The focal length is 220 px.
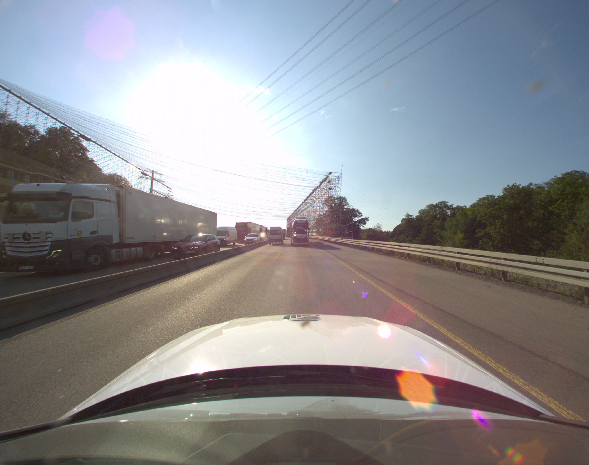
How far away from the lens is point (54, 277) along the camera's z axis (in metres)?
8.30

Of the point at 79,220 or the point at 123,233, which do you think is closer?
the point at 79,220

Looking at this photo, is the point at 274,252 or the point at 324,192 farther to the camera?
the point at 324,192

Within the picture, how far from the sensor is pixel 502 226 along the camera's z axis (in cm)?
4877

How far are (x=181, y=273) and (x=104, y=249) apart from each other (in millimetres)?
4688

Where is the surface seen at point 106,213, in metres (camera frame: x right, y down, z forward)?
(-8.84, -0.80, 10.16)

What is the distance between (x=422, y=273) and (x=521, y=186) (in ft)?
223

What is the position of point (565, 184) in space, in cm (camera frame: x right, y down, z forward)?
(5485, -954, 4540)

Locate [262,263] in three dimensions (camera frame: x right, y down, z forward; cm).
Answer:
(-191, 167, 1158)

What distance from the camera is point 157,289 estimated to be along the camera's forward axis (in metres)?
6.30

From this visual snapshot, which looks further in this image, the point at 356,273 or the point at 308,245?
the point at 308,245

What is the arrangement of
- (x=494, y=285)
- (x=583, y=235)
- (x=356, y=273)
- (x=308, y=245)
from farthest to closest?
(x=583, y=235), (x=308, y=245), (x=356, y=273), (x=494, y=285)

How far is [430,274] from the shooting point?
7.96m

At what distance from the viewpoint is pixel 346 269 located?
30.4 ft

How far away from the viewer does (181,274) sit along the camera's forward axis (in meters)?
8.65

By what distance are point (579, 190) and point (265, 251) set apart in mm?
62892

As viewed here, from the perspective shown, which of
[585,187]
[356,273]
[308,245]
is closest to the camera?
[356,273]

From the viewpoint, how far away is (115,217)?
34.8ft

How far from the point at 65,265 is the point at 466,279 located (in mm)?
14274

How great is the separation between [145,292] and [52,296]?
70.2 inches

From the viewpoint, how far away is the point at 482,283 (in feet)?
20.9

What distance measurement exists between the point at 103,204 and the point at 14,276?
12.8ft

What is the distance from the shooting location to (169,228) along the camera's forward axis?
15.1m
